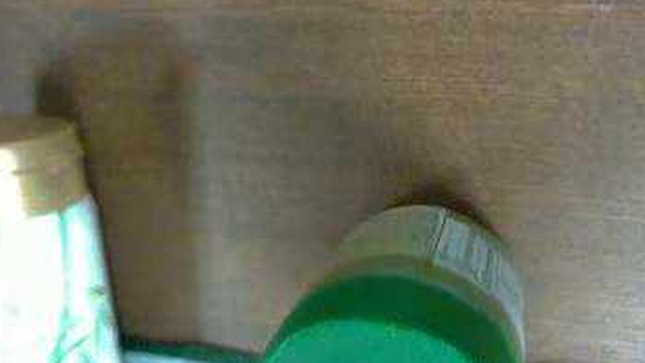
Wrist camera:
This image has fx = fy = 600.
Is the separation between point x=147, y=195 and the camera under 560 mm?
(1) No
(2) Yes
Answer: (2)
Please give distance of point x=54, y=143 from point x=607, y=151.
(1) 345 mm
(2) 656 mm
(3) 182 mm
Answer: (3)
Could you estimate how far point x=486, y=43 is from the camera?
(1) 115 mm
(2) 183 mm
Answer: (2)
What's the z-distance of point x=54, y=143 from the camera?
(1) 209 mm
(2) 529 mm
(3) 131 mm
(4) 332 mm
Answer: (1)
